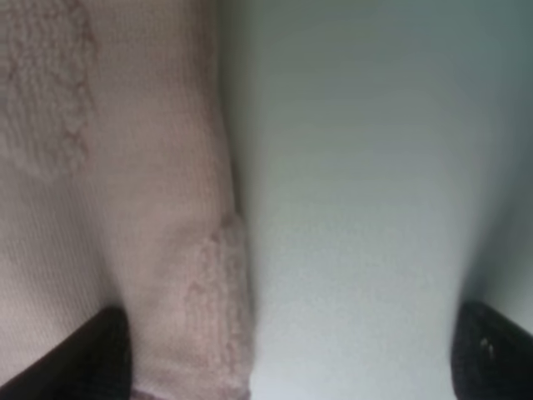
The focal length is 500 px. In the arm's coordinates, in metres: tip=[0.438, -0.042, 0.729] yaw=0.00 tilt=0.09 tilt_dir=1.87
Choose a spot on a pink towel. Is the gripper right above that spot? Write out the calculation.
Pink towel: pixel (117, 208)
Where the gripper would land: (285, 326)
Gap right in the image ≈ -0.037 m
Gap up in the image ≈ 0.032 m
Image right, in the arm's axes = (cos(yaw), sin(yaw)) = (cos(0.00), sin(0.00)) = (1.000, 0.000)
Image up, in the arm's axes = (-sin(yaw), cos(yaw)) = (0.000, 1.000)
Move = gap right × image right + gap up × image up = -0.037 × (1.000, 0.000) + 0.032 × (0.000, 1.000) = (-0.037, 0.032) m
Goal = tip + move = (0.438, -0.042) + (-0.037, 0.032) = (0.401, -0.010) m
Length of the move = √((-0.037)² + 0.032²) = 0.049 m
Lined up (within 0.02 m)? 0.049 ≥ 0.02, so no
